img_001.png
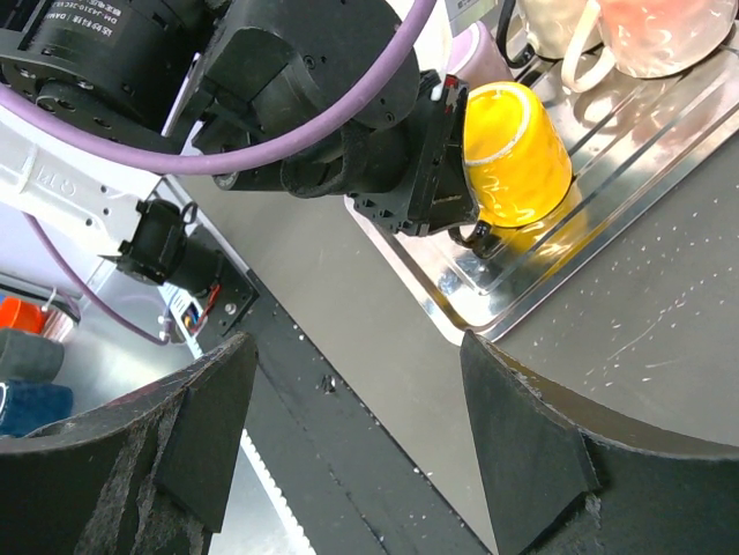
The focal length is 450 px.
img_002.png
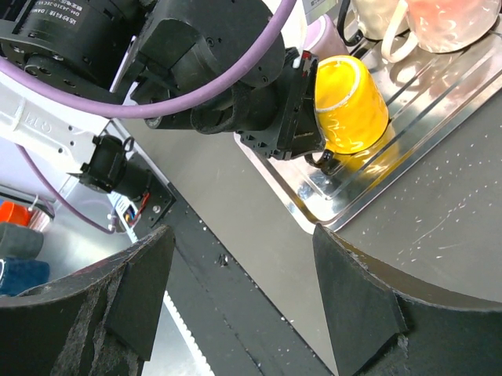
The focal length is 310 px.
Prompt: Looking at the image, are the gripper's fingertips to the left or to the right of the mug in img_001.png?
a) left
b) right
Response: a)

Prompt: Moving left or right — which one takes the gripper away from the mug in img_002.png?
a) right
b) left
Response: b)

